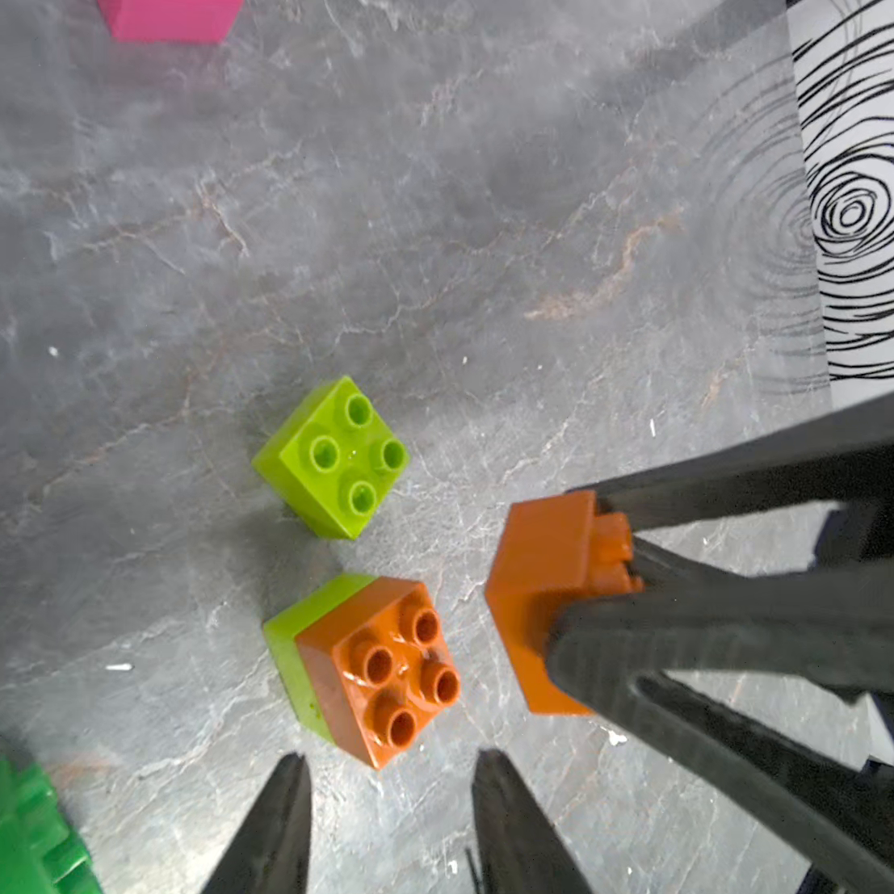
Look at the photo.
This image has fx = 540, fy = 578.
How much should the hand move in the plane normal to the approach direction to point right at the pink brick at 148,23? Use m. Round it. left: 0.06 m, up: 0.12 m
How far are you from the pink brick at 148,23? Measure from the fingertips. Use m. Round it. roughly 0.17 m
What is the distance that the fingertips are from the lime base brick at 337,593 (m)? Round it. roughly 0.06 m
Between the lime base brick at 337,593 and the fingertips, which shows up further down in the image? the fingertips
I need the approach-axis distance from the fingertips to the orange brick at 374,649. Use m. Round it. roughly 0.03 m
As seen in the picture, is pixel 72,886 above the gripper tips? no
